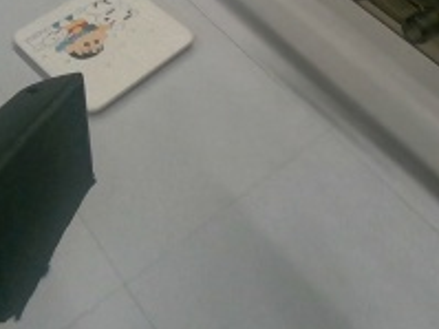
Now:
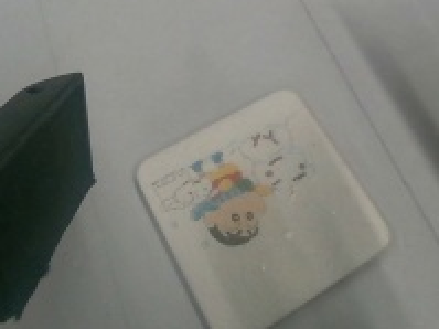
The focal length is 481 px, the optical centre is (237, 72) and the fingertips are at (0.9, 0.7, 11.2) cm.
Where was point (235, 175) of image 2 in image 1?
[83, 23]
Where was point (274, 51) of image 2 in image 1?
out of view
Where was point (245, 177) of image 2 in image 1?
[91, 23]
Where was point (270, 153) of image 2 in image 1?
[106, 9]
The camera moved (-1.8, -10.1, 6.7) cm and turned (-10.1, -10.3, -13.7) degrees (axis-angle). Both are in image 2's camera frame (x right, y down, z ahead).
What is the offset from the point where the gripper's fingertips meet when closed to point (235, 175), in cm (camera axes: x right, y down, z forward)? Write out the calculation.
Match in image 1: (83, 23)
Lens distortion: small
Corrected for the turn = (83, 23) rotated by (10.1, 10.3, 13.7) degrees = (195, -86)
Shift in y = -86 - 175 = -261 px
Pixels from centre = -86 - 72 = -158 px
Depth = (focal length · move down - pixels from centre · move ahead) / shift = (481 · (-10.1) - (-158) · 6.7) / (-261) = (-4858.1 - (-1058.6)) / (-261) = -3799.5 / (-261) = 14.6 cm
Right of the camera = (x - centre x) · depth / focal length = (235 - 237) · 14.6 / 481 = -0.1 cm
Down from the camera = (y - centre y) · depth / focal length = (175 - 72) · 14.6 / 481 = 3.1 cm
From the fingertips = (right, down, depth) - fingertips = (-0.1, 3.1, 14.6) - (0.9, 0.7, 11.2) = (-1.0, 2.4, 3.4) cm
Would the fingertips close on that exact spot? no
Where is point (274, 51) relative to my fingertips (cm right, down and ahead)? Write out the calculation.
Match in image 1: out of view, so can't triangulate
Depth by eye ≈ 17.0 cm
Right of the camera = (x - centre x) · depth / focal length = (274 - 237) · 17.0 / 481 = 1.3 cm
Down from the camera = (y - centre y) · depth / focal length = (51 - 72) · 17.0 / 481 = -0.7 cm
From the fingertips = (right, down, depth) - fingertips = (1.3, -0.7, 17.0) - (0.9, 0.7, 11.2) = (0.4, -1.4, 5.8) cm
Would the fingertips close on that exact spot? no
